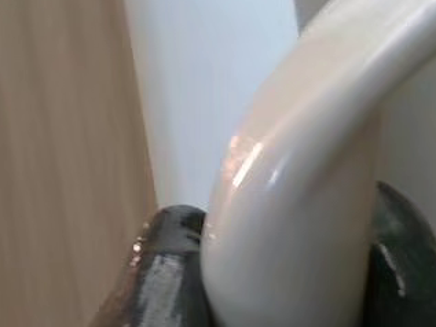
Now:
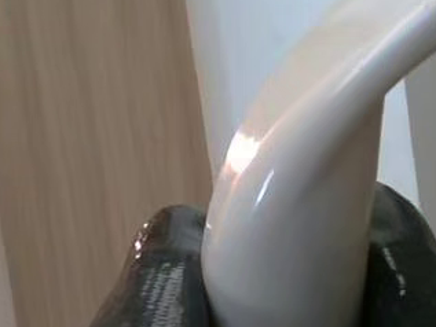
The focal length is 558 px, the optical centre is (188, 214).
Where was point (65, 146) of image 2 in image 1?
[25, 161]
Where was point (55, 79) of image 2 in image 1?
[16, 101]
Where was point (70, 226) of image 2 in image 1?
[30, 231]
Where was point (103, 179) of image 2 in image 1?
[59, 190]
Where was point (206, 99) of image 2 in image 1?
[150, 119]
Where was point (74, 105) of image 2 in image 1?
[33, 124]
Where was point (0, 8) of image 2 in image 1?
out of view
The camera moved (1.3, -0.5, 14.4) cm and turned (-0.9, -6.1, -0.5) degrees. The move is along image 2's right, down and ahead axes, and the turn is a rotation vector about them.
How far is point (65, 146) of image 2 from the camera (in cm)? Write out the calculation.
Match in image 1: (25, 161)
Lens distortion: small
With the camera's turn undone = (25, 161) rotated by (0.9, 6.1, 0.5) degrees = (88, 152)
Disparity in x = 88 - 65 = 23 px
Pixels from centre = 88 - 188 = -100 px
Depth = (focal length * move right - pixels from centre * move ahead) / disparity = (558 * 1.3 - (-100) * 14.4) / 23 = (725.4 - (-1440)) / 23 = 2165.4 / 23 = 94.1 cm
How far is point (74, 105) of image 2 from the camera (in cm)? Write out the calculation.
Match in image 1: (33, 124)
Lens distortion: small
With the camera's turn undone = (33, 124) rotated by (0.9, 6.1, 0.5) degrees = (96, 116)
Disparity in x = 96 - 74 = 22 px
Pixels from centre = 96 - 188 = -92 px
Depth = (focal length * move right - pixels from centre * move ahead) / disparity = (558 * 1.3 - (-92) * 14.4) / 22 = (725.4 - (-1324.8)) / 22 = 2050.2 / 22 = 93.2 cm
